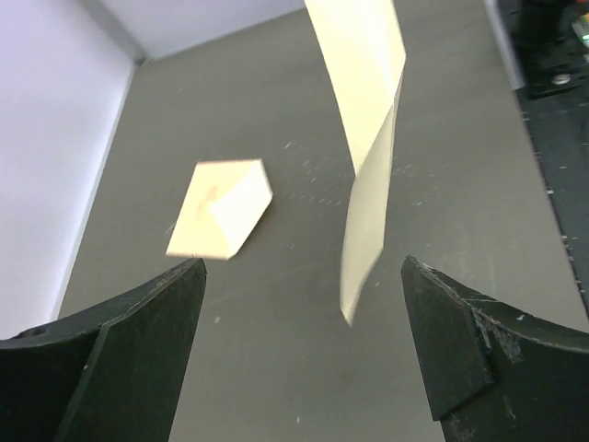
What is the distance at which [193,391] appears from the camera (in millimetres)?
436

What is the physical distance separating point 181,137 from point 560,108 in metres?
0.573

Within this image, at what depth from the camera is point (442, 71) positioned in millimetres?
510

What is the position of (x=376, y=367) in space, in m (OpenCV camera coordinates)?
(0.081, 0.153, 0.375)

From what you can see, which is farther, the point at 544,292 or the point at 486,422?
the point at 544,292

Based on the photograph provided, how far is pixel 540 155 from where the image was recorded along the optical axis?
0.407 m

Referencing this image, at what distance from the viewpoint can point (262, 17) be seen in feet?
2.573

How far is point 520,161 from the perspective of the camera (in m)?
0.414

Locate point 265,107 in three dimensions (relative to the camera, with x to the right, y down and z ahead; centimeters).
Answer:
(-5.7, -19.3, 60.9)

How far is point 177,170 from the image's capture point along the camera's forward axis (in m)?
0.621

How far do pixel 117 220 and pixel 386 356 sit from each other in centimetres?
49.6

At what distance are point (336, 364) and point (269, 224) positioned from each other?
0.206m

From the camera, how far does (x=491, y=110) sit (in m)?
0.455

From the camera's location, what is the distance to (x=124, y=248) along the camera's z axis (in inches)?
23.07

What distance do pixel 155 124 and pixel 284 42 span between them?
0.963 feet

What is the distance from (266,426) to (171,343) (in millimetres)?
334

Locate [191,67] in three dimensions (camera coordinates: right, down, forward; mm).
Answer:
(-223, -319, 742)

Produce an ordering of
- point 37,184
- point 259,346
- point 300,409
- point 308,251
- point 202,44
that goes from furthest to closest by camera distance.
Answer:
point 202,44 → point 37,184 → point 308,251 → point 259,346 → point 300,409

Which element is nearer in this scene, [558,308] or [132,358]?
[132,358]

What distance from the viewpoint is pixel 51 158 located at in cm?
63.9

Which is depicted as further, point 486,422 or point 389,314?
point 389,314

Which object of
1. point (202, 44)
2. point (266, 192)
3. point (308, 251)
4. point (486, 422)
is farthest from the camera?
point (202, 44)

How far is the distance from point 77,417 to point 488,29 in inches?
24.70
